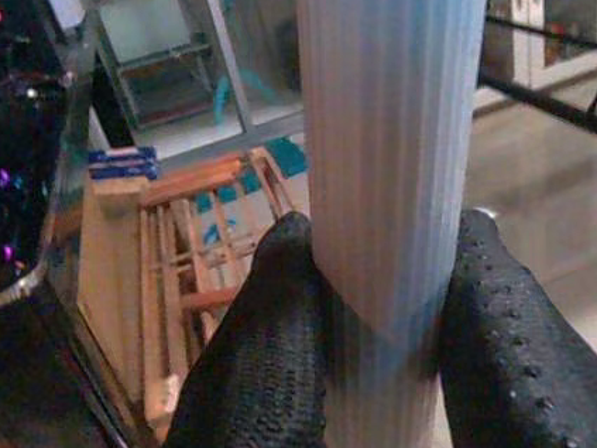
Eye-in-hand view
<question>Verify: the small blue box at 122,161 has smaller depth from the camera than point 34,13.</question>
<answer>no</answer>
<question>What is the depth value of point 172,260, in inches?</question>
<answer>Roughly 32.9 inches from the viewpoint.</answer>
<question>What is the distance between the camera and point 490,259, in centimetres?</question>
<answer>8.1 centimetres or so.</answer>
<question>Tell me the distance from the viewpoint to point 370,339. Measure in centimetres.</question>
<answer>8.0 centimetres, roughly.</answer>
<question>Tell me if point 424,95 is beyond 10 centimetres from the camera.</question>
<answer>no</answer>
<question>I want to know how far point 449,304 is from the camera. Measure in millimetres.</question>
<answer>Somewhere near 79 millimetres.</answer>
